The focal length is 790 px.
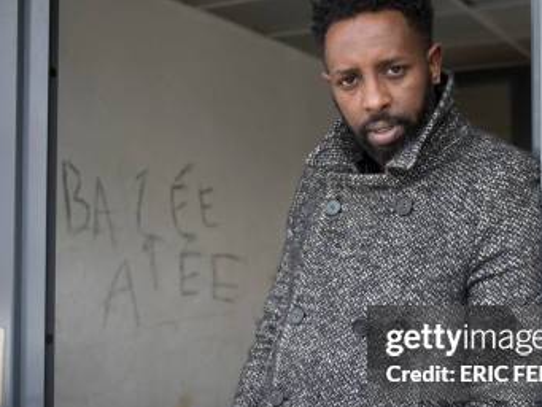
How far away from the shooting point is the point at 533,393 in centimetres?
133

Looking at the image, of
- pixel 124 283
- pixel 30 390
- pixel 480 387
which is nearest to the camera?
pixel 480 387

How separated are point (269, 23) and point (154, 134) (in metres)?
1.07

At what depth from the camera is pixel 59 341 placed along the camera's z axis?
349cm

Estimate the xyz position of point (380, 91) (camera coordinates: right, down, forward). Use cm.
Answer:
(21, -21, 152)

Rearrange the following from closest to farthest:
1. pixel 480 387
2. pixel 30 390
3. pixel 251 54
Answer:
pixel 480 387
pixel 30 390
pixel 251 54

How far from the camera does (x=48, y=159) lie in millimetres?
2039

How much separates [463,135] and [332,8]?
358 millimetres

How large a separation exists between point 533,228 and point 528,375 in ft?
0.84

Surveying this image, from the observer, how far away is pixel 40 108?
6.71 feet

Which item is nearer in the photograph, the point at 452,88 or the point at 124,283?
the point at 452,88

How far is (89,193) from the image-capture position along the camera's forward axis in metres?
3.67

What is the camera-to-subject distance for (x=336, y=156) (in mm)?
1672

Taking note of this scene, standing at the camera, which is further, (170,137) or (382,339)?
(170,137)

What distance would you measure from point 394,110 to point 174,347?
2923mm

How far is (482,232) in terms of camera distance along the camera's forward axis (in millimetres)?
1369

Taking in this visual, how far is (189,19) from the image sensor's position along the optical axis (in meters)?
4.32

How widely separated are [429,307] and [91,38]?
2700mm

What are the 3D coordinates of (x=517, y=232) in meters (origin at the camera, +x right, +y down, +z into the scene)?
(0.43, 0.05, 1.37)

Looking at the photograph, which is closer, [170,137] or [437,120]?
[437,120]

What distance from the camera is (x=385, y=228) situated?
151cm

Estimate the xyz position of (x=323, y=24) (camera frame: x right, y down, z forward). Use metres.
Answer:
(0.11, -0.36, 1.62)

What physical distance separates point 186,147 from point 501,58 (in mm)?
2558
